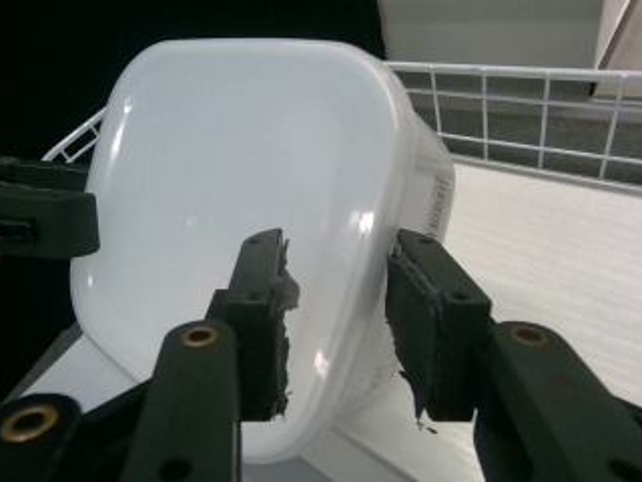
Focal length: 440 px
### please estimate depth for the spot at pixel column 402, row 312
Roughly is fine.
4in

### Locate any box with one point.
column 259, row 191

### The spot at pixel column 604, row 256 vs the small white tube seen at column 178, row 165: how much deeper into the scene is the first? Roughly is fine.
There isn't a small white tube in this view.

